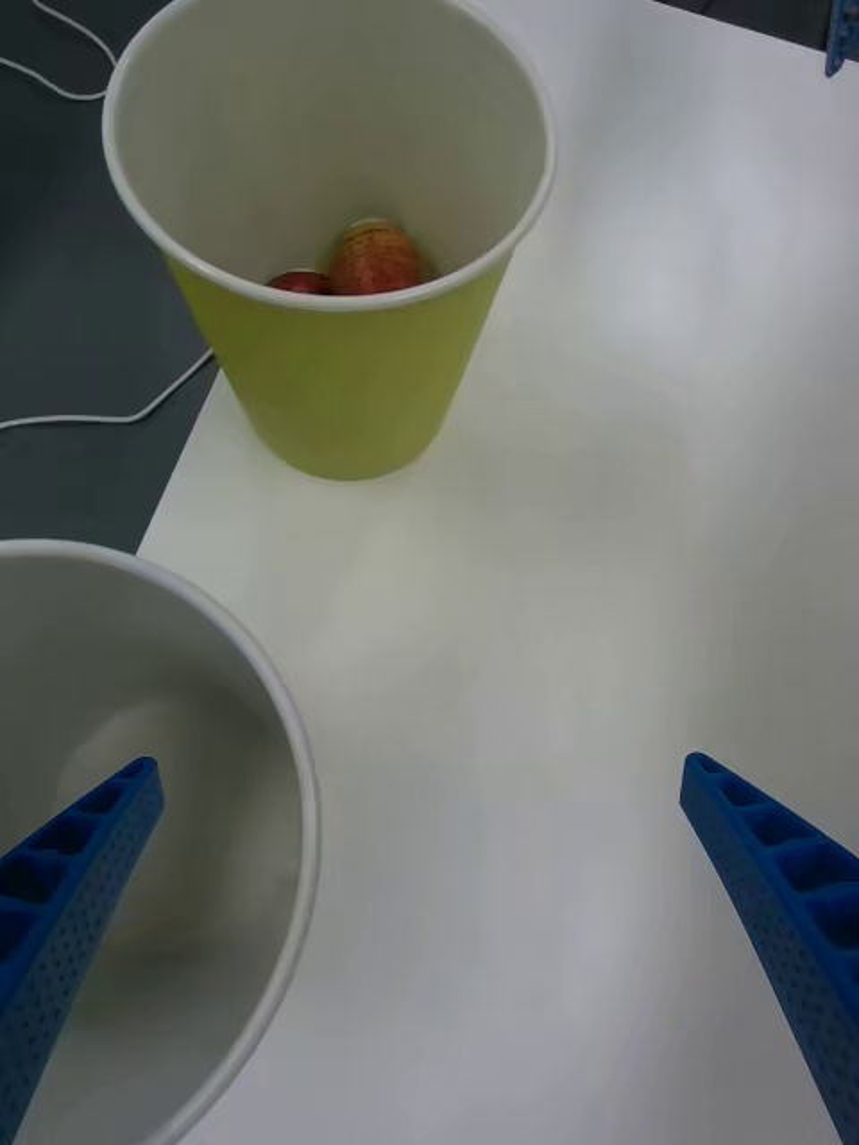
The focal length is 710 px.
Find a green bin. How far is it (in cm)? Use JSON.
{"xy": [340, 383], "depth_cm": 36.4}
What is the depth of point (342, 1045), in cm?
41.3
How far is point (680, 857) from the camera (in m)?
0.463
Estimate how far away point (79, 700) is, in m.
0.428
